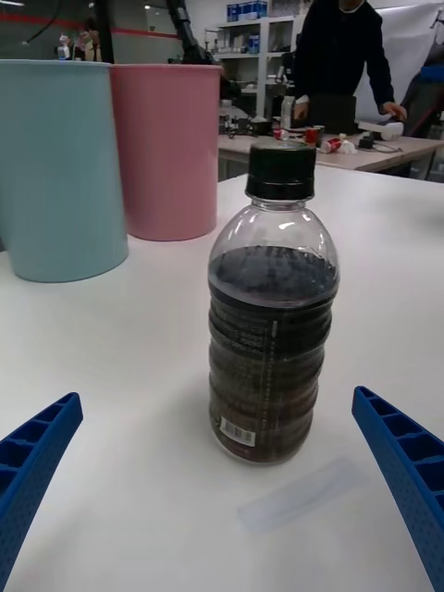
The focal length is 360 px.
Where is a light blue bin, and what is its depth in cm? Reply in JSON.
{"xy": [60, 190], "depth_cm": 37.8}
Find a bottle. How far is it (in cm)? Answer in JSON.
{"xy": [273, 282], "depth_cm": 16.7}
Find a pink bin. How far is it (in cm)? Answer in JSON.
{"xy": [166, 132], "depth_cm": 45.5}
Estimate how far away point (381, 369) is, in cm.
30.2
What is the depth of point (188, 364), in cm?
30.5
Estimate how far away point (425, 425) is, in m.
0.254
